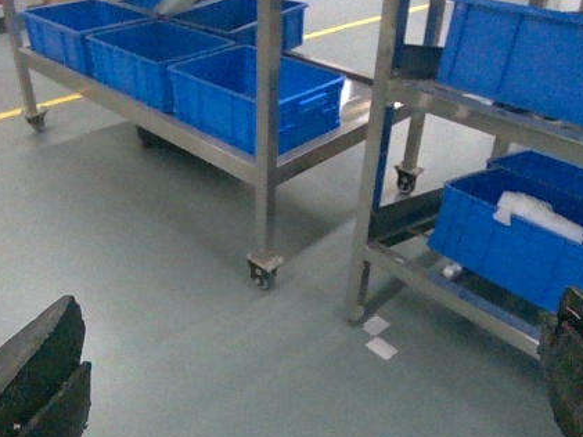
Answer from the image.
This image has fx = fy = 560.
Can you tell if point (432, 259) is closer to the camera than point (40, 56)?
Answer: Yes.
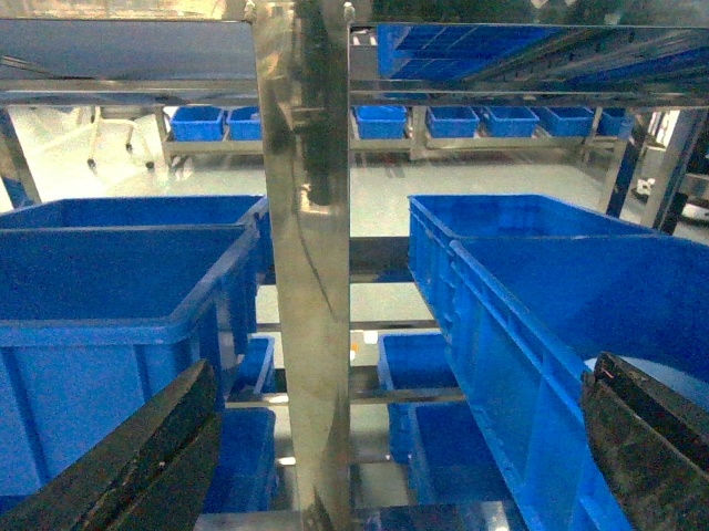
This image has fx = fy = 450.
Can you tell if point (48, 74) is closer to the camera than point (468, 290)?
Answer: Yes.
